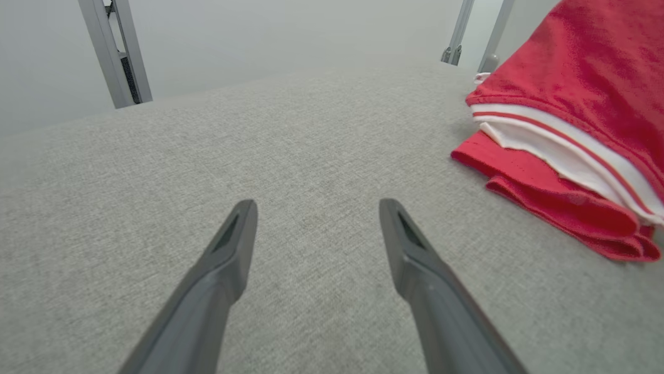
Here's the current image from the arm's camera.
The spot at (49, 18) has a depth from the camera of 14.4in.
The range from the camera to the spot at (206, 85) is 22.5in.
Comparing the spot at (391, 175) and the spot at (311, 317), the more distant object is the spot at (391, 175).
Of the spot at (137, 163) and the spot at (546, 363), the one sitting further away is the spot at (137, 163).
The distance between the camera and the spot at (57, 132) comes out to 8.4in.
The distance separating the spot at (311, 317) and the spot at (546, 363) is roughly 4.0in.
